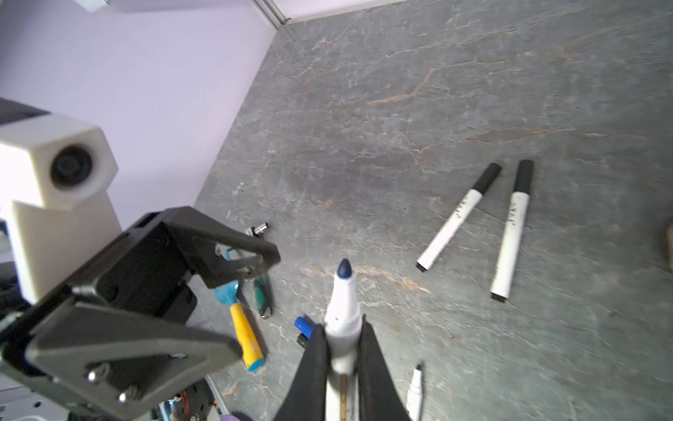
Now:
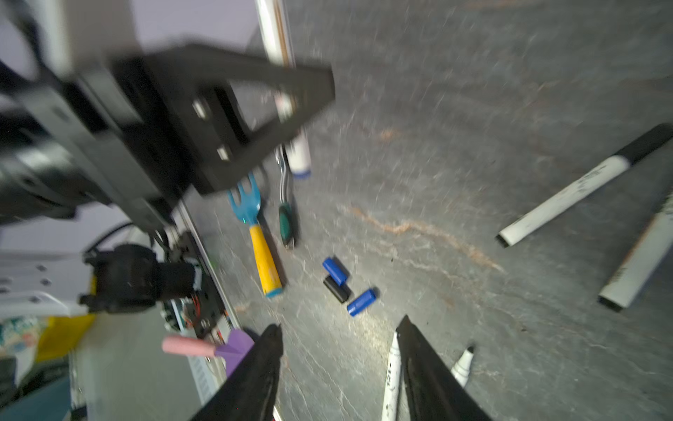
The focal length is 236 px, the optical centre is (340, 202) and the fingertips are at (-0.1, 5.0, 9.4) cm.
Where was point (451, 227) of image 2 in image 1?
[387, 265]
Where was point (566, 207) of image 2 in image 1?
[454, 231]
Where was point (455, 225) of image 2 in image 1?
[389, 262]
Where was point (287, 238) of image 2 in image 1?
[263, 308]
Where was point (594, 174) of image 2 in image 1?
[463, 204]
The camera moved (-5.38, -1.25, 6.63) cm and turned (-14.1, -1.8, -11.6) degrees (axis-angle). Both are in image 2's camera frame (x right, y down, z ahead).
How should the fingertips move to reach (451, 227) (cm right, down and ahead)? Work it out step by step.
In image 1: (387, 265)
Lens distortion: small
Corrected for the turn = (387, 265) rotated by (14.1, 1.8, 11.6) degrees = (385, 215)
Disparity in x = 385 - 451 = -66 px
Pixels from centre = 385 - 340 = 45 px
Depth = (focal length * move right - pixels from centre * move ahead) / disparity = (236 * (-5.38) - 45 * 6.63) / (-66) = (-1269.68 - 298.35) / (-66) = -1568.03 / (-66) = 23.8 cm
Right of the camera = (x - centre x) * depth / focal length = (451 - 340) * 23.8 / 236 = 11.2 cm
Down from the camera = (y - centre y) * depth / focal length = (227 - 202) * 23.8 / 236 = 2.5 cm
From the fingertips = (right, down, depth) - fingertips = (11.2, 2.5, 23.8) - (-0.1, 5.0, 9.4) = (11.3, -2.5, 14.4) cm
Between the fingers? no
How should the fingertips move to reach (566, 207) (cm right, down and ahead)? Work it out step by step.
In image 1: (454, 231)
Lens distortion: small
Corrected for the turn = (454, 231) rotated by (14.1, 1.8, 11.6) degrees = (459, 196)
Disparity in x = 459 - 566 = -107 px
Pixels from centre = 459 - 340 = 119 px
Depth = (focal length * move right - pixels from centre * move ahead) / disparity = (236 * (-5.38) - 119 * 6.63) / (-107) = (-1269.68 - 788.97) / (-107) = -2058.65 / (-107) = 19.2 cm
Right of the camera = (x - centre x) * depth / focal length = (566 - 340) * 19.2 / 236 = 18.4 cm
Down from the camera = (y - centre y) * depth / focal length = (207 - 202) * 19.2 / 236 = 0.4 cm
From the fingertips = (right, down, depth) - fingertips = (18.4, 0.4, 19.2) - (-0.1, 5.0, 9.4) = (18.5, -4.6, 9.8) cm
Between the fingers? no
